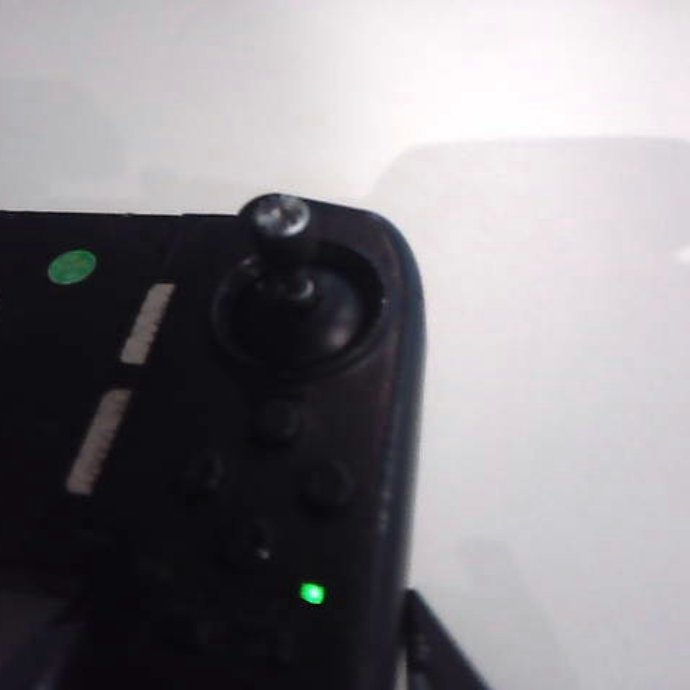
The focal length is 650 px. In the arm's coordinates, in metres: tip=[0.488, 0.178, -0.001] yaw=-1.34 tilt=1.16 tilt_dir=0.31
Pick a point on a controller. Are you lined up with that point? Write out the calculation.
Controller: pixel (145, 420)
Where the gripper would land if lowered vertically: (247, 597)
Offset right in the image: about -0.015 m
Offset up in the image: about 0.023 m
Image right, in the arm's axes = (cos(yaw), sin(yaw)) = (cos(-1.34), sin(-1.34)) = (0.229, -0.973)
Image up, in the arm's axes = (-sin(yaw), cos(yaw)) = (0.973, 0.229)
Move = offset right * image right + offset up * image up = -0.015 * (0.229, -0.973) + 0.023 * (0.973, 0.229) = (0.019, 0.020) m
New position = tip + move = (0.488, 0.178) + (0.019, 0.020) = (0.507, 0.198) m
Distance to move = sqrt(0.019^2 + 0.020^2) = 0.028 m
Lined up (within 0.02 m)? 0.028 >= 0.02, so no
